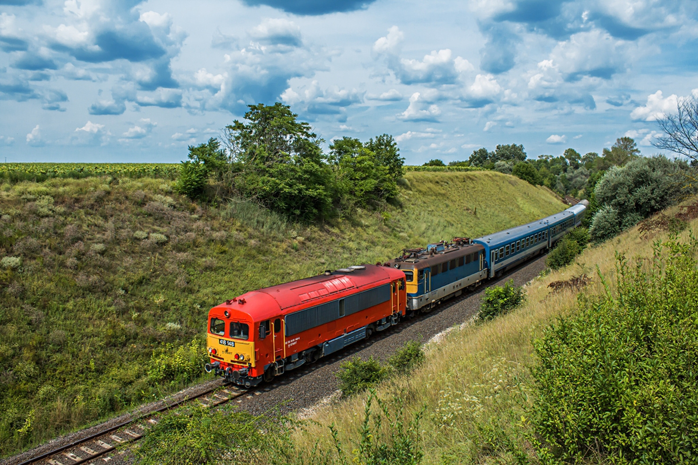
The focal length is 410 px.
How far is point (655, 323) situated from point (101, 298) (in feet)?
59.3

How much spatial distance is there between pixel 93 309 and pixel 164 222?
24.0 ft

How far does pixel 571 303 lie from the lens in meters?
11.0

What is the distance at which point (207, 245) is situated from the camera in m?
22.3

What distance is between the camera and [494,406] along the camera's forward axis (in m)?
6.66

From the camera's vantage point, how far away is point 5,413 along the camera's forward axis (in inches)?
468

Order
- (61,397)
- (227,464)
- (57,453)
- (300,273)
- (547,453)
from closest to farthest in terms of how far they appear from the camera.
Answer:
(547,453) → (227,464) → (57,453) → (61,397) → (300,273)

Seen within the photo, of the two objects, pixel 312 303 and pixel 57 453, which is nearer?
pixel 57 453

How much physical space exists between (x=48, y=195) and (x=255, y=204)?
36.4 ft

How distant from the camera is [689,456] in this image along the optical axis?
3.28m

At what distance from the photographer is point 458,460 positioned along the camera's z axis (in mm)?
5453

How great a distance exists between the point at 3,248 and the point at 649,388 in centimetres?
2090

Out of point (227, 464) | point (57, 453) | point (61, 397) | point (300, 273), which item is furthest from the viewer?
point (300, 273)

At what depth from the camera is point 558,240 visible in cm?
3672

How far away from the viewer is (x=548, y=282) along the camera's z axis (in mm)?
19578

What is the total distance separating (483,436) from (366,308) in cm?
1195

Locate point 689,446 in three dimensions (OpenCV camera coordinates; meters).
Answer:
(2.81, 1.77, 3.39)

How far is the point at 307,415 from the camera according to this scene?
11.2 m

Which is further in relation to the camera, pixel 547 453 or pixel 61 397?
pixel 61 397

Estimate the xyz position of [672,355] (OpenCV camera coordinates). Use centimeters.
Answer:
(294, 112, 373)

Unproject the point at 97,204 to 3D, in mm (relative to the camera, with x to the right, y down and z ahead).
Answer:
(-12873, -1454, 21031)

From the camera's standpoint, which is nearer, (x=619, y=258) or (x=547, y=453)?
(x=547, y=453)

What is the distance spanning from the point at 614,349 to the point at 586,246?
2779cm
